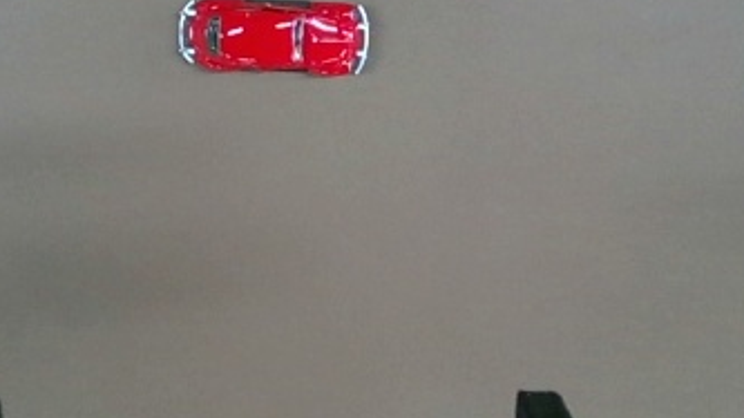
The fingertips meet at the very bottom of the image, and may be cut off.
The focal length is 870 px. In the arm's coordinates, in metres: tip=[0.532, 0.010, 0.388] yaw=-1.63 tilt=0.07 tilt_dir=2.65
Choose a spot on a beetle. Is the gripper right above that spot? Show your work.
Beetle: pixel (273, 36)
Where the gripper would land: (322, 89)
Offset right in the picture ≈ -0.027 m
Offset up in the picture ≈ 0.036 m
Picture right, in the arm's axes = (cos(yaw), sin(yaw)) = (cos(-1.63), sin(-1.63)) = (-0.059, -0.998)
Picture up, in the arm's axes = (-sin(yaw), cos(yaw)) = (0.998, -0.059)
Move = offset right × picture right + offset up × picture up = -0.027 × (-0.059, -0.998) + 0.036 × (0.998, -0.059) = (0.038, 0.025) m
Target = tip + move = (0.532, 0.010) + (0.038, 0.025) = (0.570, 0.035) m
Distance to move = √(0.038² + 0.025²) = 0.045 m
Lined up (within 0.02 m)? 0.045 ≥ 0.02, so no
